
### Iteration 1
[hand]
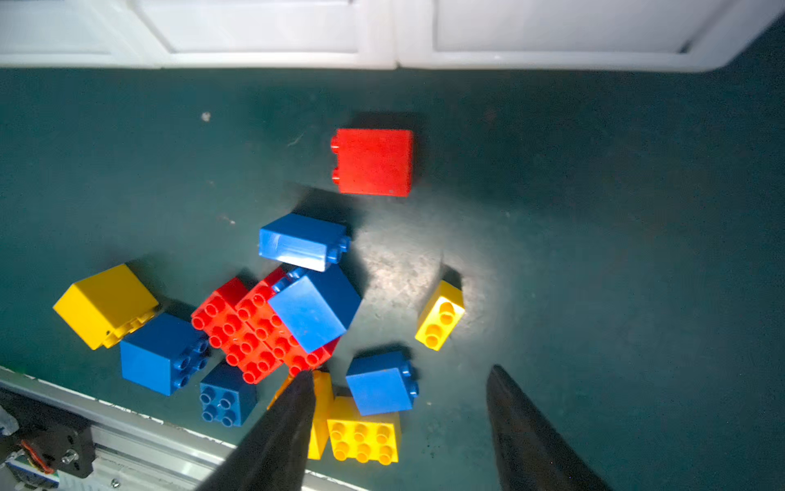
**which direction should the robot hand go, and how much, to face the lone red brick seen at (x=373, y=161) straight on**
8 mm left, 53 mm up


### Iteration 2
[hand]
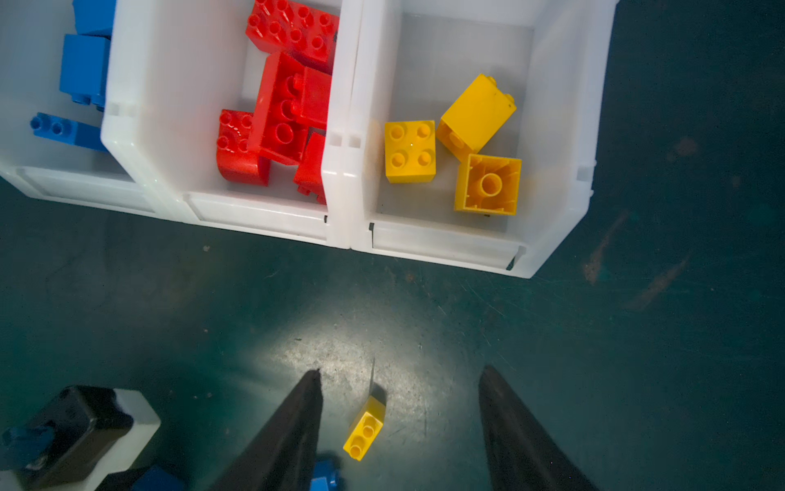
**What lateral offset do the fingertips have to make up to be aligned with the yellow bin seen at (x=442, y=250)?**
33 mm right

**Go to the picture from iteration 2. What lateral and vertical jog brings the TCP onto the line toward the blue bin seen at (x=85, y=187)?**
208 mm left, 27 mm up

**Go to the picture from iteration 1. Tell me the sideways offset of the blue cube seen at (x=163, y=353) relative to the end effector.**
153 mm left

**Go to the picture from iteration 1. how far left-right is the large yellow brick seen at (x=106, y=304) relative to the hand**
193 mm left

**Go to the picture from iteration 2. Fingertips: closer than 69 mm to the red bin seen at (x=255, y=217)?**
no

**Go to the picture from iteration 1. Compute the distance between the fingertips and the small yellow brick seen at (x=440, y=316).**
about 65 mm

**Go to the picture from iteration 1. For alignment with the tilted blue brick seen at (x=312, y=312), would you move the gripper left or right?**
left

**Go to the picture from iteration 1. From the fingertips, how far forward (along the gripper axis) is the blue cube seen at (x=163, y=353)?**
about 71 mm

